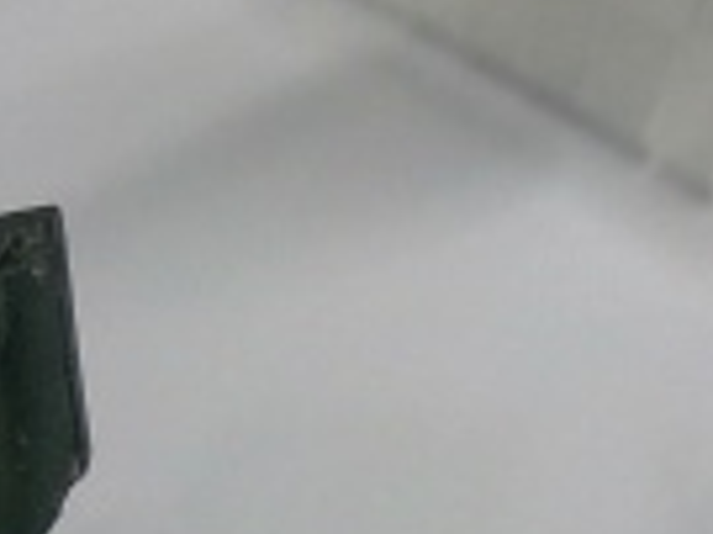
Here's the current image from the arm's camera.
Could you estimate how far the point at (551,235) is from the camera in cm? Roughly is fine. 33
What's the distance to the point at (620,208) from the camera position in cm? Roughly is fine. 34
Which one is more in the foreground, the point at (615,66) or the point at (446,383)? point at (446,383)
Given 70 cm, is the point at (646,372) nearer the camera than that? yes
